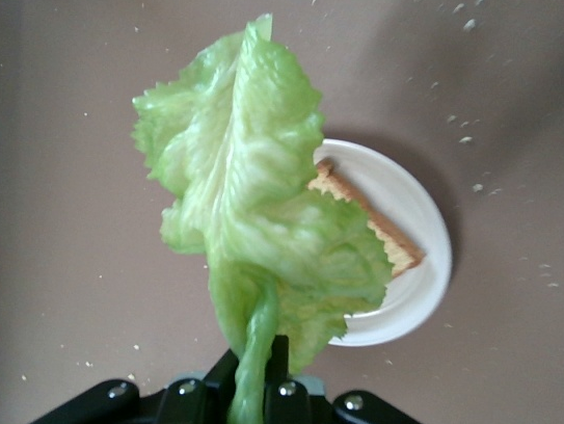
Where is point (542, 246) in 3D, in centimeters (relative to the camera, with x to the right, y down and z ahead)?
(19.6, 2.6, 29.7)

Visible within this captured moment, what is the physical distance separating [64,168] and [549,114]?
1.525 ft

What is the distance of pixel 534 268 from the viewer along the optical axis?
0.306 meters

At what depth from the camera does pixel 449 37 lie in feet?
0.867

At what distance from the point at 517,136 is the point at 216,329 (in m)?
0.363

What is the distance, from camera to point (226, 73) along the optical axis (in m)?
0.141

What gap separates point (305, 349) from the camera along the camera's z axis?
0.155m

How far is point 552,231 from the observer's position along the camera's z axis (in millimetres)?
290

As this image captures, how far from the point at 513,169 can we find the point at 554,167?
0.97 inches

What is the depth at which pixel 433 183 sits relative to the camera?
308mm

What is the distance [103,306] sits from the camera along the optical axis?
1.754 ft

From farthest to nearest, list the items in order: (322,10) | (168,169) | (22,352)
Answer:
(22,352), (322,10), (168,169)

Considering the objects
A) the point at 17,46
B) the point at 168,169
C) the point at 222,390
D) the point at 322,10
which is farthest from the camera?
the point at 17,46

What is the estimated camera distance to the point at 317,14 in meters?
0.289

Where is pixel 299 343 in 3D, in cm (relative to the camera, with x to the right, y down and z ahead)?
(0.7, 5.1, 15.4)

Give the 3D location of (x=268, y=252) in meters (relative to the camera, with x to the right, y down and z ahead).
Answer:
(-0.004, 0.013, 0.132)

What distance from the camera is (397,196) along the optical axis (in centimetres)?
31.2

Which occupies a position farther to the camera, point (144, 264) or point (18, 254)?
point (18, 254)

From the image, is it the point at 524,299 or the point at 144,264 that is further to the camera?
the point at 144,264

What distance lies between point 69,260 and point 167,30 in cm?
33.6

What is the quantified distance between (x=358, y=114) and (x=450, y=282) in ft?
0.525

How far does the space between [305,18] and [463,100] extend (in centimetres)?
12.8

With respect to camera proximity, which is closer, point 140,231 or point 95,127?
point 95,127
